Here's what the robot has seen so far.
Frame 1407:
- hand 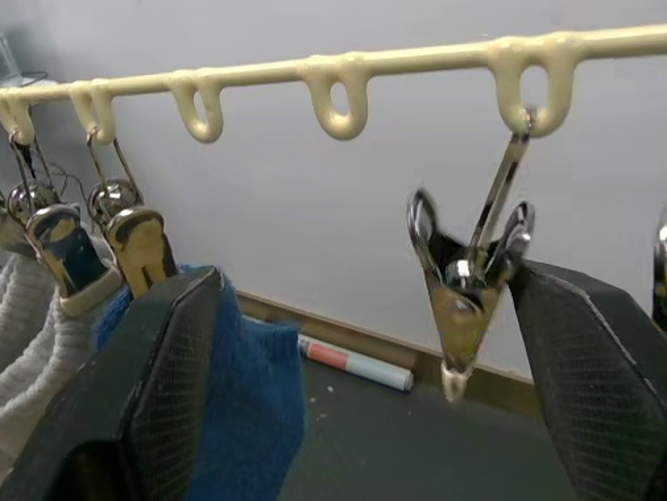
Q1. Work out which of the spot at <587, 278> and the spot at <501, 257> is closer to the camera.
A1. the spot at <587, 278>

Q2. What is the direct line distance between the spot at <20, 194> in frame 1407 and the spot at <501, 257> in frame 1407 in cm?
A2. 17.6 cm

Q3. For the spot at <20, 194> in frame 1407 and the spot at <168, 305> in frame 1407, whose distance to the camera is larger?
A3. the spot at <20, 194> in frame 1407

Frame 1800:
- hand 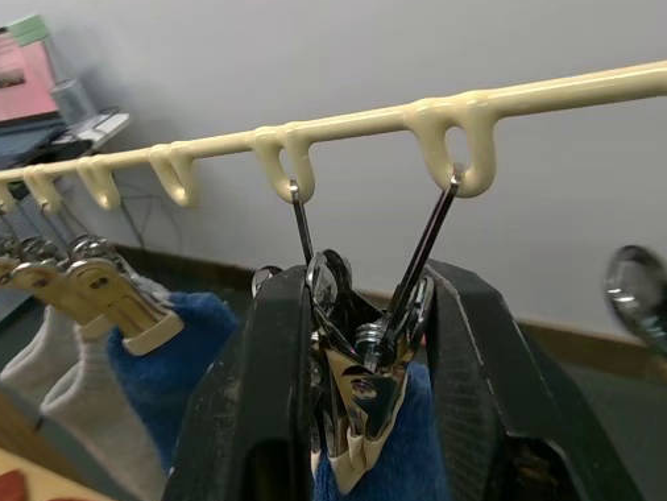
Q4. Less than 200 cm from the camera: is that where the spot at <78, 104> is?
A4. yes

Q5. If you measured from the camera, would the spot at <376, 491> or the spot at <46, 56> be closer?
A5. the spot at <376, 491>

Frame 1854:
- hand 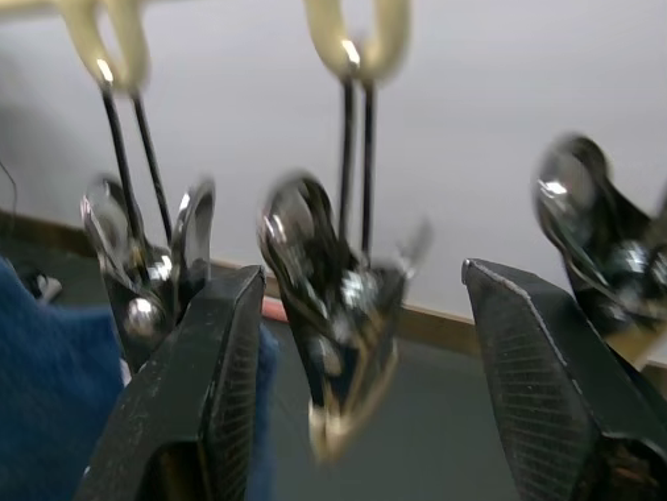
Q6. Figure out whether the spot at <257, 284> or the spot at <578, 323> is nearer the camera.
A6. the spot at <578, 323>

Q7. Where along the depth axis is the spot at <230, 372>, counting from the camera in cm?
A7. 7.2 cm

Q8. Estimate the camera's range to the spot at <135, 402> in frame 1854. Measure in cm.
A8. 6.6 cm

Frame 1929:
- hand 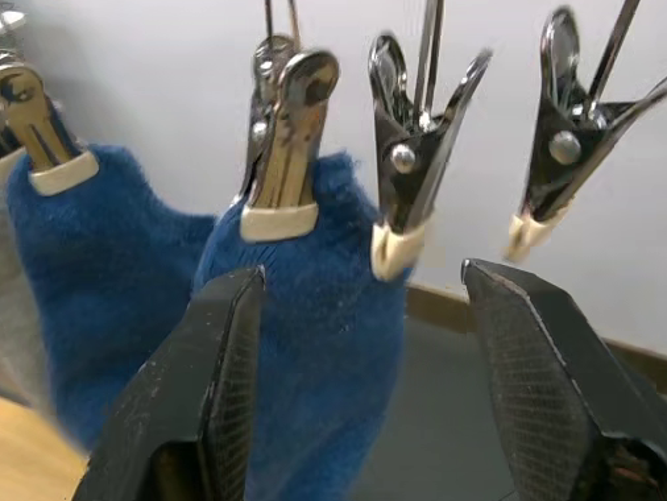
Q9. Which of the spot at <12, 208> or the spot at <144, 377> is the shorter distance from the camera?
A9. the spot at <144, 377>

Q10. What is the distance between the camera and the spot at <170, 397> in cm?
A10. 6.4 cm

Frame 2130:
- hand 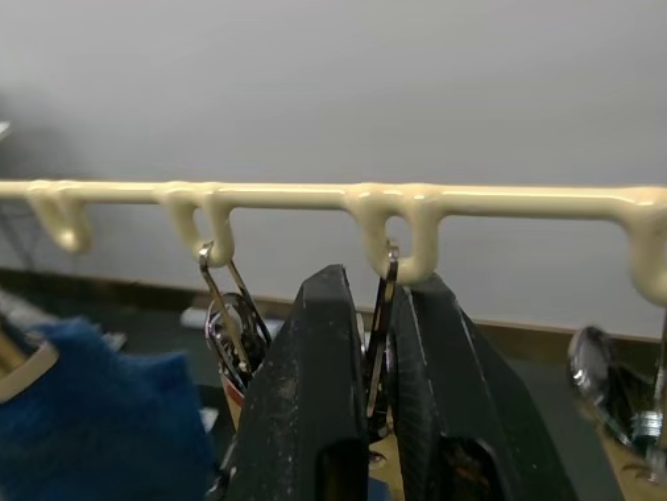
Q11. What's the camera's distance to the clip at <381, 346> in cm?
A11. 9.2 cm

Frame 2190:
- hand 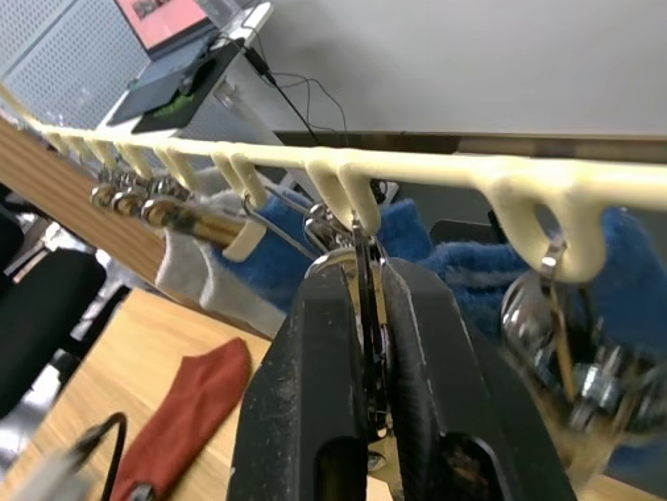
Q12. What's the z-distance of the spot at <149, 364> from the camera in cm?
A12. 60.8 cm

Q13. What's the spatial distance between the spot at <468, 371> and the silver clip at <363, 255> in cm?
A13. 3.5 cm

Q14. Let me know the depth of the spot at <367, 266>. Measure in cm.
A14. 9.5 cm

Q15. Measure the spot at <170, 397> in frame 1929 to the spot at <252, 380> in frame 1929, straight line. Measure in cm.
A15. 2.2 cm

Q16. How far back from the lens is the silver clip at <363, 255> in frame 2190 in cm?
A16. 9.7 cm

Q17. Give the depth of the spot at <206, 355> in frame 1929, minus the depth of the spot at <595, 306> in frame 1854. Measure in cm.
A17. -2.2 cm

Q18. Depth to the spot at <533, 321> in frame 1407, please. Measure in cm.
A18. 9.6 cm

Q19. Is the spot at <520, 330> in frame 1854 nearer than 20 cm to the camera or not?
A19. yes

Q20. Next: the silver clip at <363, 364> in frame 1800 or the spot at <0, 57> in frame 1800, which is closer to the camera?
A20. the silver clip at <363, 364> in frame 1800

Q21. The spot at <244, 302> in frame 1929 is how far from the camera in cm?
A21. 8.6 cm

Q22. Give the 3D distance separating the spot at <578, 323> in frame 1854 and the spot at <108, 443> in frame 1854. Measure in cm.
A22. 6.5 cm

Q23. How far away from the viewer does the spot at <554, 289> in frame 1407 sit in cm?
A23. 8.8 cm

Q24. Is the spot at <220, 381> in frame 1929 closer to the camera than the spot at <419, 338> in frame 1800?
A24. yes

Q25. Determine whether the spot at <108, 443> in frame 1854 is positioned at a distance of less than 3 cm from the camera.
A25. no

